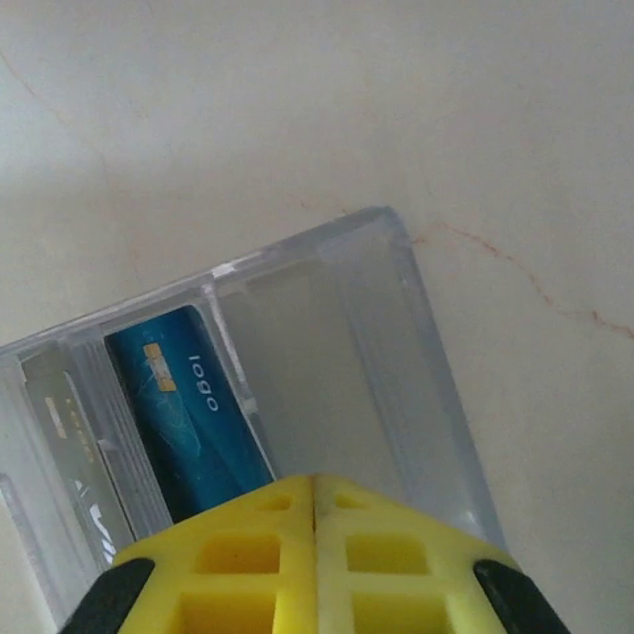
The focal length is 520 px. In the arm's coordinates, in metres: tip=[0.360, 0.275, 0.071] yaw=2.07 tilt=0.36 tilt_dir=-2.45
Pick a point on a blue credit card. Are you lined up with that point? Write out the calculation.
Blue credit card: at (208, 461)
Spot straight below the gripper: (326, 415)
Offset right in the image ≈ -0.023 m
Offset up in the image ≈ 0.002 m
Image right, in the arm's axes = (cos(yaw), sin(yaw)) = (cos(2.07), sin(2.07)) = (-0.479, 0.878)
Image up, in the arm's axes = (-sin(yaw), cos(yaw)) = (-0.878, -0.479)
Move = offset right * image right + offset up * image up = -0.023 * (-0.479, 0.878) + 0.002 * (-0.878, -0.479) = (0.009, -0.021) m
Goal = tip + move = (0.360, 0.275) + (0.009, -0.021) = (0.369, 0.254) m
Distance to move = sqrt(0.009^2 + (-0.021)^2) = 0.023 m
Lined up (within 0.02 m)? 0.023 >= 0.02, so no
